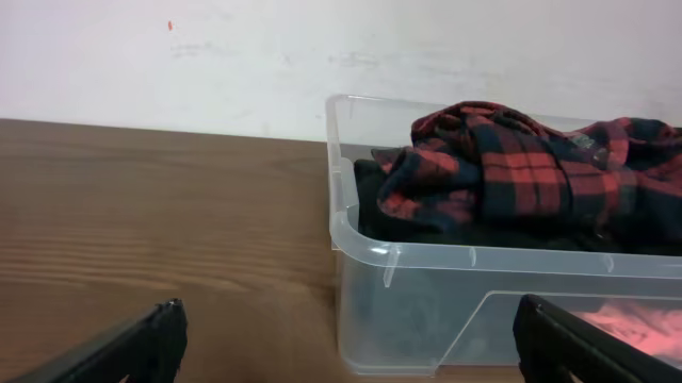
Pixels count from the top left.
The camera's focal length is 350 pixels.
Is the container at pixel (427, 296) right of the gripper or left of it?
Right.
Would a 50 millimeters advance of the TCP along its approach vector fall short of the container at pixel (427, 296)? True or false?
True.
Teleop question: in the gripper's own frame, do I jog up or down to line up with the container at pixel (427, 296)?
Down.
